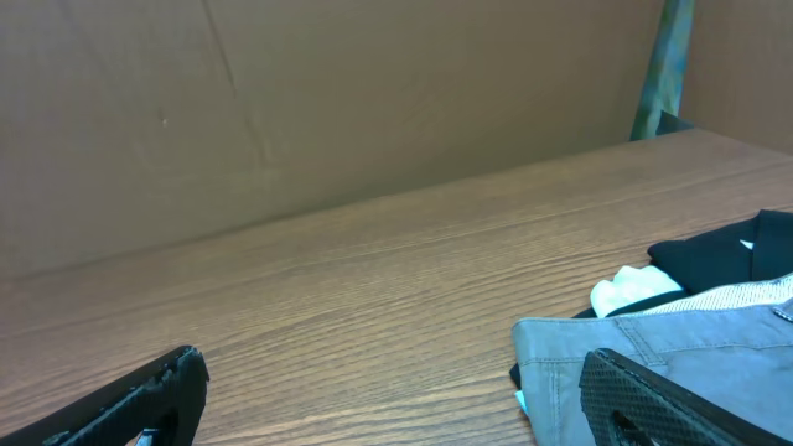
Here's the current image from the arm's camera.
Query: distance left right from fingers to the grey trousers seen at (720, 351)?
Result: right 207 millimeters
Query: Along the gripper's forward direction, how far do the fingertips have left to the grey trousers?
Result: 125 millimeters
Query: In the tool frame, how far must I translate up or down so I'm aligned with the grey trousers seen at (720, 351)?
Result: down 109 millimeters
